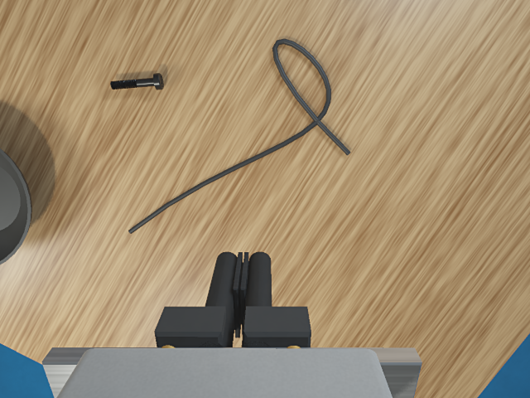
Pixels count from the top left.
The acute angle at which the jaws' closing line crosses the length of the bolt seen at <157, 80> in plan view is 4 deg.
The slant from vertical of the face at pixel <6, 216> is 90 deg.
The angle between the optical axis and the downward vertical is 10 deg.
